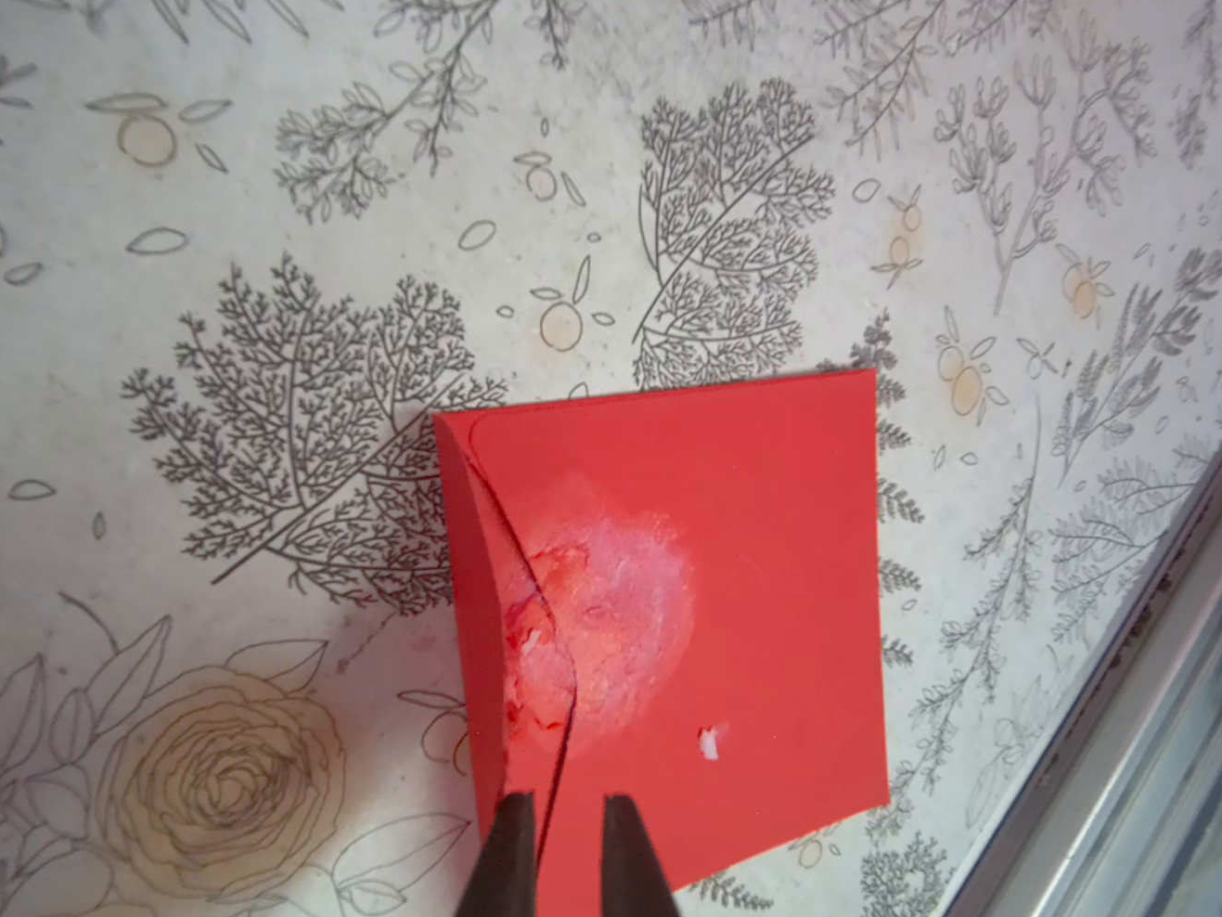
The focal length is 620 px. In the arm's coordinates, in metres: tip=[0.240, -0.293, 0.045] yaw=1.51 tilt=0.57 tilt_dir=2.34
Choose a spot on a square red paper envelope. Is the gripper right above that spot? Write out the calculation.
Square red paper envelope: pixel (665, 525)
Spot straight below the gripper: (526, 729)
Error right in the image ≈ 0.032 m
Error up in the image ≈ 0.035 m
Image right, in the arm's axes = (cos(yaw), sin(yaw)) = (cos(1.51), sin(1.51)) = (0.061, 0.998)
Image up, in the arm's axes = (-sin(yaw), cos(yaw)) = (-0.998, 0.061)
Move = error right × image right + error up × image up = 0.032 × (0.061, 0.998) + 0.035 × (-0.998, 0.061) = (-0.033, 0.034) m
Goal = tip + move = (0.240, -0.293) + (-0.033, 0.034) = (0.207, -0.259) m
Length of the move = √((-0.033)² + 0.034²) = 0.047 m
Lined up (within 0.02 m)? 0.047 ≥ 0.02, so no
